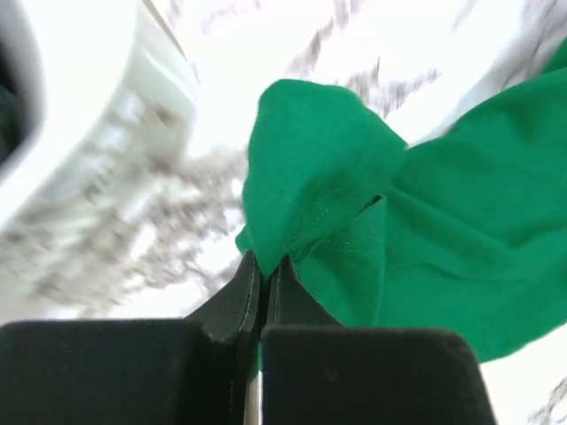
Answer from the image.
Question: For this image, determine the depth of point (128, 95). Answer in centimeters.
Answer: I'd estimate 18.9 cm.

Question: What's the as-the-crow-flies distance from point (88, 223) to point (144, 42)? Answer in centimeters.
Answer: My estimate is 19.6 cm.

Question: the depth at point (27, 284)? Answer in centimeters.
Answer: It's about 31.7 cm away.

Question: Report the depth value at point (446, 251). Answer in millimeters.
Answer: Depth: 273 mm.

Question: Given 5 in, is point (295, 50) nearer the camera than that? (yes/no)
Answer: no

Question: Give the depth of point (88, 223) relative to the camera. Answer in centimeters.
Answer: Roughly 31.7 cm.

